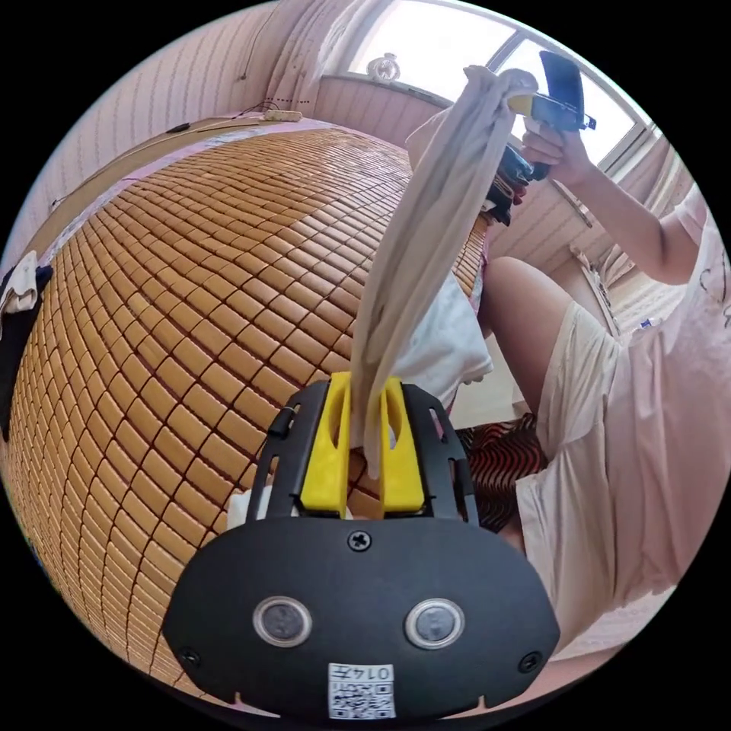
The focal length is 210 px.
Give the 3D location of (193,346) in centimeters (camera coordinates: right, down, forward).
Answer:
(-15.9, -2.5, 15.5)

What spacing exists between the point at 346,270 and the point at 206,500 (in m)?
0.271

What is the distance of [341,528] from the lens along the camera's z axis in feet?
0.160

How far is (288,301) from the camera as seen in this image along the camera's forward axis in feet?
0.665

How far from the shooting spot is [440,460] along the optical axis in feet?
0.239

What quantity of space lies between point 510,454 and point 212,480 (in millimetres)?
410

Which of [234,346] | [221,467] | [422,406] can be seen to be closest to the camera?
[422,406]

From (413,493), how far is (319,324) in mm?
178

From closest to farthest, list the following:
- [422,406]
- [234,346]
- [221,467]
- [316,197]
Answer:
1. [422,406]
2. [221,467]
3. [234,346]
4. [316,197]

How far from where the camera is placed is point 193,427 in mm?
135

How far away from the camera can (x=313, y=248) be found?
240 millimetres

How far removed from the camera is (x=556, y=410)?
255 mm

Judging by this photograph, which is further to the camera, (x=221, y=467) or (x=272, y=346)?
(x=272, y=346)

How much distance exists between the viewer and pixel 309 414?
8.8 cm

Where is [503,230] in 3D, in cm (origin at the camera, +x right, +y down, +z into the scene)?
(96.0, -102.2, 114.5)

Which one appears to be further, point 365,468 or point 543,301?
point 543,301

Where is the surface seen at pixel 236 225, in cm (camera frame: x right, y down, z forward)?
(-18.2, -20.4, 22.0)

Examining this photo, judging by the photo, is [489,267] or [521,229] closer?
[489,267]

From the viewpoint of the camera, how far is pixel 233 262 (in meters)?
0.198

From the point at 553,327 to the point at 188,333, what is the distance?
504 mm

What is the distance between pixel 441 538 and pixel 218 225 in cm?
37.9

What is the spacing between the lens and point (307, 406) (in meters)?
0.092

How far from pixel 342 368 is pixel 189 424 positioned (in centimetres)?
14.2
